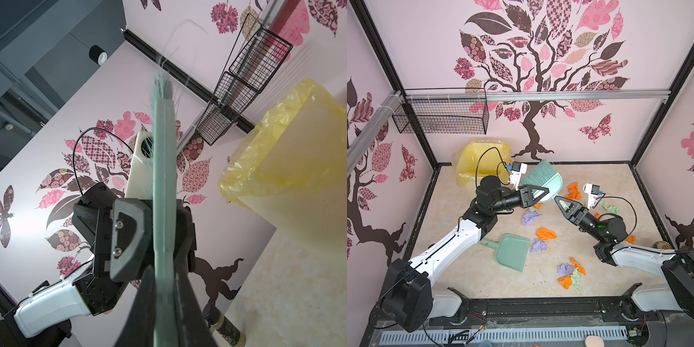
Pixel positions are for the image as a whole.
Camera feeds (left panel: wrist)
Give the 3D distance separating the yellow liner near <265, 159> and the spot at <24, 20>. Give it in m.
About 2.489 metres
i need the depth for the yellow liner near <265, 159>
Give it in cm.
About 30.3 centimetres
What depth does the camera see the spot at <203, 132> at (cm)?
About 80.3 centimetres
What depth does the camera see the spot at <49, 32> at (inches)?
About 74.1 inches
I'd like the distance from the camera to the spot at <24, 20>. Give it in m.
About 1.712 metres
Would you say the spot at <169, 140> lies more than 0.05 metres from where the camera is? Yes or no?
Yes
